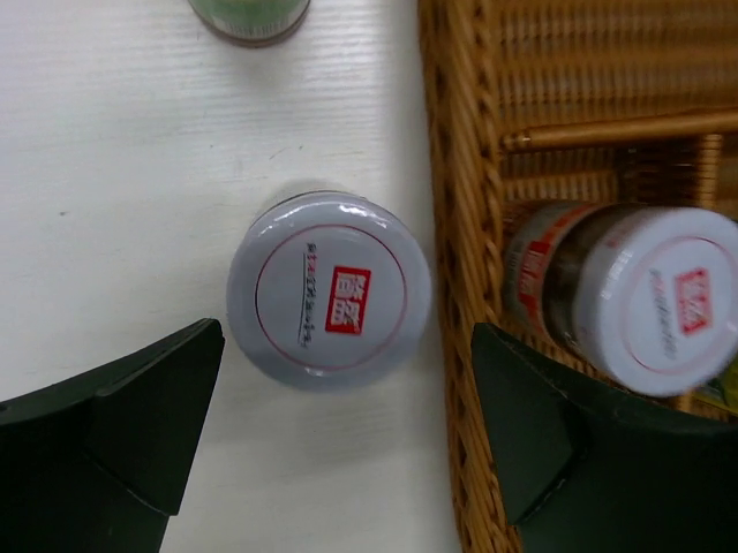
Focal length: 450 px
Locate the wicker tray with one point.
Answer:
(461, 230)
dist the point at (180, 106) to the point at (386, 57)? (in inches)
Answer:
A straight line from the point at (180, 106) to the point at (386, 57) would be 3.8 inches long.
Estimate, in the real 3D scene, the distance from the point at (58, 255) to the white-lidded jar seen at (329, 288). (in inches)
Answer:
The direct distance between the point at (58, 255) and the white-lidded jar seen at (329, 288) works out to 5.9 inches.
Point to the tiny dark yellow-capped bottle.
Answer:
No tiny dark yellow-capped bottle in view, so I can't say.
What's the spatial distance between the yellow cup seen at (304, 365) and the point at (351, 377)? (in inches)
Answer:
I can't see the yellow cup here.
